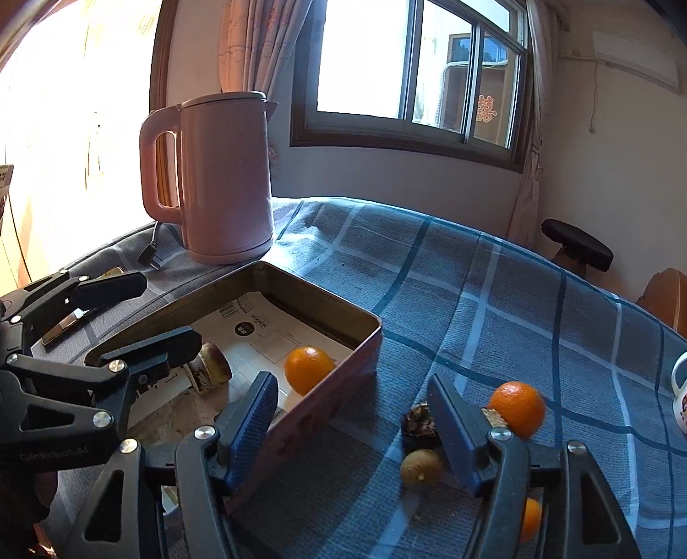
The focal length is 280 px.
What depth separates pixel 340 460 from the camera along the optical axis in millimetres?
153

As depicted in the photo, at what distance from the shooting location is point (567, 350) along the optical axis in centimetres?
24.2

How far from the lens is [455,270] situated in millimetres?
332

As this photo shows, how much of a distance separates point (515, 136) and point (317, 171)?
166.7 centimetres

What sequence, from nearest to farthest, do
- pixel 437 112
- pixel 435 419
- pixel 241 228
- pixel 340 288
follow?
pixel 435 419 → pixel 340 288 → pixel 241 228 → pixel 437 112

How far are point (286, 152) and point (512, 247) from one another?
0.95 meters

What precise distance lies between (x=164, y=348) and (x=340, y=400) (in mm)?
122

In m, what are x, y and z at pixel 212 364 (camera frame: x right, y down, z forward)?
(-0.091, 0.057, 0.172)

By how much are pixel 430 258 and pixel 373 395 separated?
0.20 meters

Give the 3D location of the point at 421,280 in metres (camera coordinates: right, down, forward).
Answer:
(0.093, 0.000, 0.329)

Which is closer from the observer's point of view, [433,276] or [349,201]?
[433,276]

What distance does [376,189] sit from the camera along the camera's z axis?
4.340ft

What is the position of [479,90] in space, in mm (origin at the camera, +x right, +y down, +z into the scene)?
(853, -1243, 1351)

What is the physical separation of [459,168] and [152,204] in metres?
1.65

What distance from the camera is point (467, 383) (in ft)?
0.70

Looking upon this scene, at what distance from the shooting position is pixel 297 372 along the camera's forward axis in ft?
0.59

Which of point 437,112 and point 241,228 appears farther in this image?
point 437,112

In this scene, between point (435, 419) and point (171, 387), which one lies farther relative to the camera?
point (171, 387)

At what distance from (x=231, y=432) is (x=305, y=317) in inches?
7.69

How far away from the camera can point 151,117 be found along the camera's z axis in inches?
10.09

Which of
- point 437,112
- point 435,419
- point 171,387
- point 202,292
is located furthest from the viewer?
point 437,112

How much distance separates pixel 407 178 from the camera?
54.26 inches

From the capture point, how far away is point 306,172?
1114 mm
